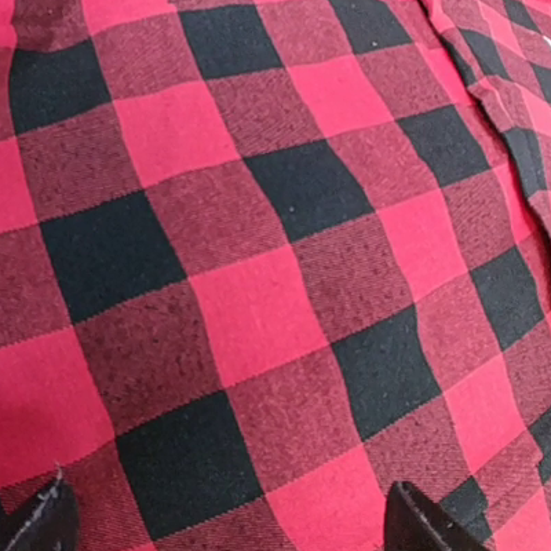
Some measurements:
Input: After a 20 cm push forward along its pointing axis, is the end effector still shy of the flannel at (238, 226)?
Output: No
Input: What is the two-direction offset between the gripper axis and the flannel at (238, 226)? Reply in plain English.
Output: The move is 0.3 cm right and 3.3 cm up.
